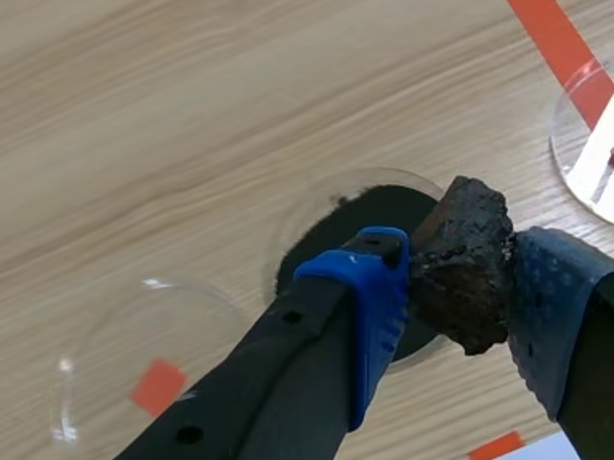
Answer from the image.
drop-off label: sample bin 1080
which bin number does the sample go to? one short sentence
The sample goes to bin 1080.
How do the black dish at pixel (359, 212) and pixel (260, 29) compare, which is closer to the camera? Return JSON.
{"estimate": "black dish at pixel (359, 212)"}
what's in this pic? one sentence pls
A gripper with blue pads holds a dark, rough rock-like lump over clear round dishes on a wood-grain table, one of them with black material in it.
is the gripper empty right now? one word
No
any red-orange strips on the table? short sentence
Yes, there are red-orange strips on the table.
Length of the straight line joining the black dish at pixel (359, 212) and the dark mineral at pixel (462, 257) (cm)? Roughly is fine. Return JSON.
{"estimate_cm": 16}
